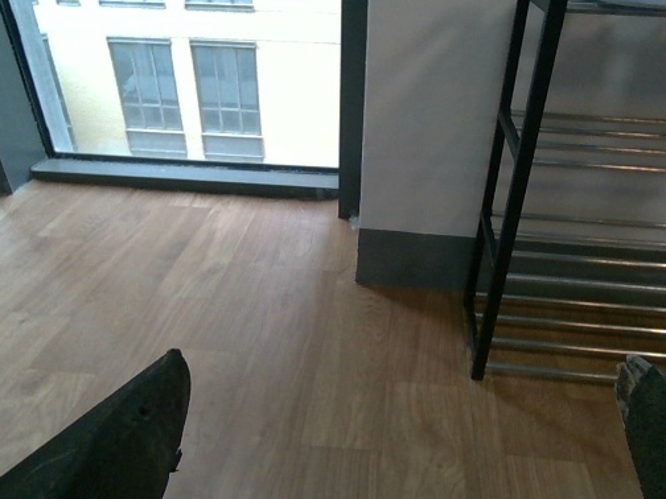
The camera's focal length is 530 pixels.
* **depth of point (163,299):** 909 millimeters
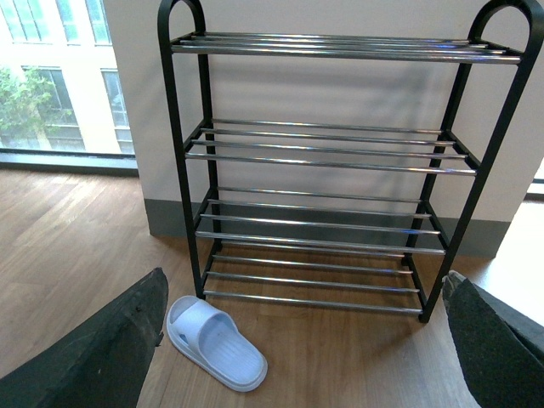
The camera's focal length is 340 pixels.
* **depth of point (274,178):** 785 millimeters
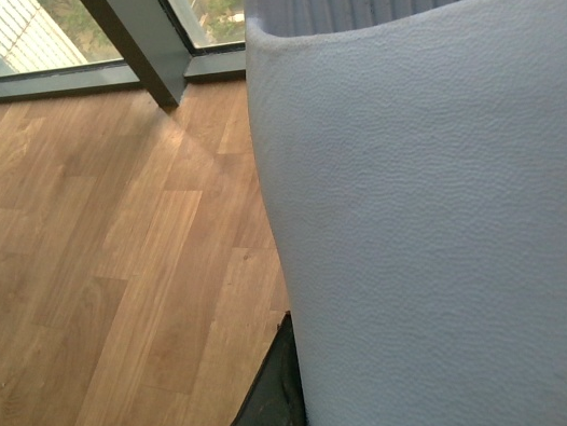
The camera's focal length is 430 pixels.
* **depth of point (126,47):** 1044 millimeters
